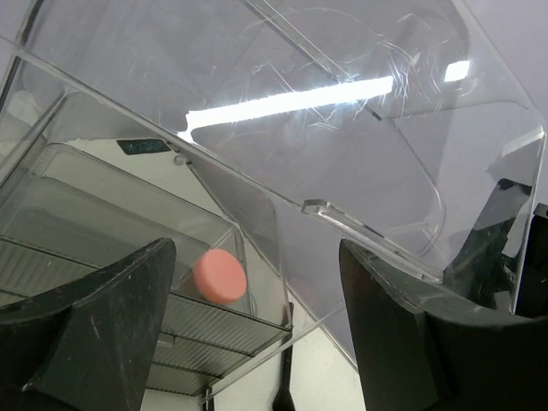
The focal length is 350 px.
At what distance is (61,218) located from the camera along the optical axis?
38.3 centimetres

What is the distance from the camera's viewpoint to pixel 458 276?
23.0 centimetres

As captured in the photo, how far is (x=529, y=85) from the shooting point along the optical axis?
18.50 inches

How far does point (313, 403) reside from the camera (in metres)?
0.482

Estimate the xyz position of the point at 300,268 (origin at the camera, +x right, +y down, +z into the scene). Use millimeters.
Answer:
(51, 120, 673)

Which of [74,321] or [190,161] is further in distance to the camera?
[190,161]

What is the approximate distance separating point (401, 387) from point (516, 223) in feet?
0.701

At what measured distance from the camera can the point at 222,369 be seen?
33.8 centimetres

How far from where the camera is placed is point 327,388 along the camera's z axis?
52.2cm

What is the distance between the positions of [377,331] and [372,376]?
0.016 meters

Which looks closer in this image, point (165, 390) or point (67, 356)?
point (67, 356)

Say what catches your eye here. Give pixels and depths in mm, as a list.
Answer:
- round pink puff (219, 275): 337 mm

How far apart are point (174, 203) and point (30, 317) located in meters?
0.360

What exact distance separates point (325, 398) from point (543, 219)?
38.8 cm

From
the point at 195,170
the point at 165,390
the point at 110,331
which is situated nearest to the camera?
the point at 110,331

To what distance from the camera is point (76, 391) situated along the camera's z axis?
76 mm

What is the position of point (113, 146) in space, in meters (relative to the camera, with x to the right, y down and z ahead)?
(-0.260, -0.095, 0.560)

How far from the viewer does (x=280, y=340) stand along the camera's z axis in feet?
1.050
